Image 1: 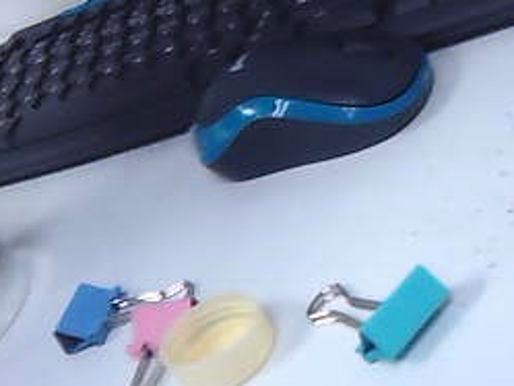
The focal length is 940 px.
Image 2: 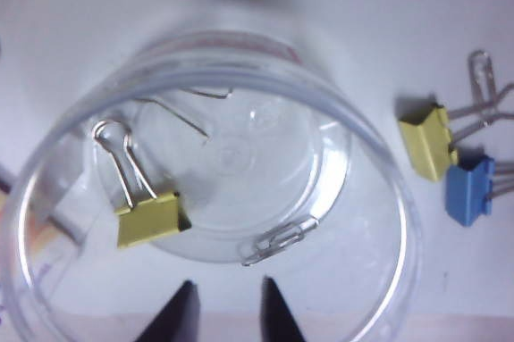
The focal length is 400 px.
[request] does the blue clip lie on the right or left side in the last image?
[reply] right
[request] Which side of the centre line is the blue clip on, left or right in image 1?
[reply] left
